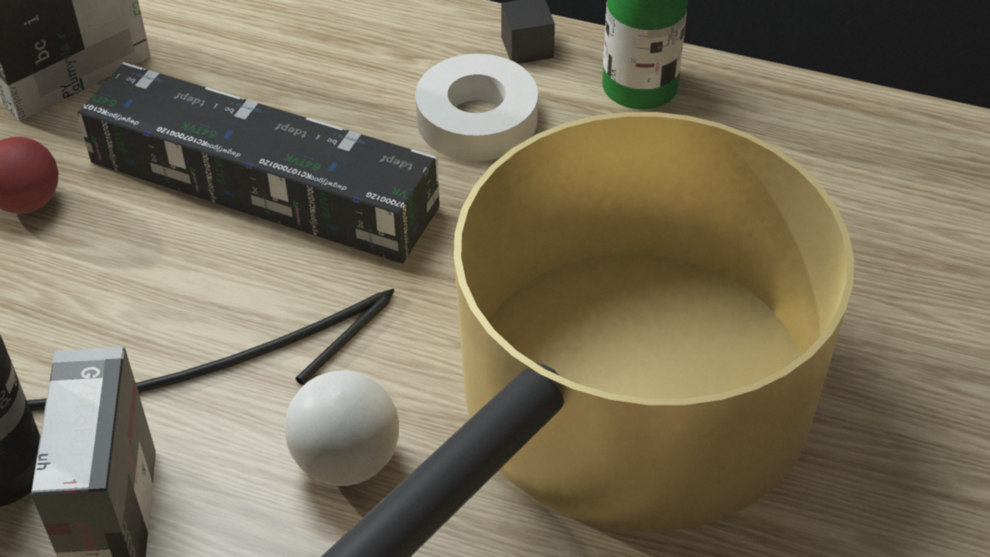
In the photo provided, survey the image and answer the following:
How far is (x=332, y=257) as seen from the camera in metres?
0.77

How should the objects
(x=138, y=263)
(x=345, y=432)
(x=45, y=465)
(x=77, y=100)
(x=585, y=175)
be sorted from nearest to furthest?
(x=45, y=465) < (x=345, y=432) < (x=585, y=175) < (x=138, y=263) < (x=77, y=100)

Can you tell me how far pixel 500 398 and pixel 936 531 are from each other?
0.21m

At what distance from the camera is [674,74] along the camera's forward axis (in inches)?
32.97

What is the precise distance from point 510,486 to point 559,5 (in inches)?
26.74

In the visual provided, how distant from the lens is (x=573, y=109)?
2.778 feet

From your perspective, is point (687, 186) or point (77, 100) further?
point (77, 100)

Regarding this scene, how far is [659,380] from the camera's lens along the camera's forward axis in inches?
28.11

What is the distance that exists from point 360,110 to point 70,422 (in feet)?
0.98

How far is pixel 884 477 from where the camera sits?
2.236 feet

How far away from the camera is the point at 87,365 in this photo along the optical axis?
62.8 cm

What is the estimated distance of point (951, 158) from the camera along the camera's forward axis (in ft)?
2.69

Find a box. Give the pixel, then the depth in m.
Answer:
[94,457], 0.598 m

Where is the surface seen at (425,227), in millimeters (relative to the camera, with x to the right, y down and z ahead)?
(-36, -26, 784)

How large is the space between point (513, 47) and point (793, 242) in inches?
9.25

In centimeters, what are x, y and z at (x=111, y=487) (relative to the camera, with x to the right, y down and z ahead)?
(-15.1, 8.2, 59.6)

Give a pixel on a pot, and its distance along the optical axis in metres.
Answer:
(633, 310), 0.743 metres

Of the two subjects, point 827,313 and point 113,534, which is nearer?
point 113,534

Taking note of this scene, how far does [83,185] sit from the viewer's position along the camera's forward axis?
2.654ft
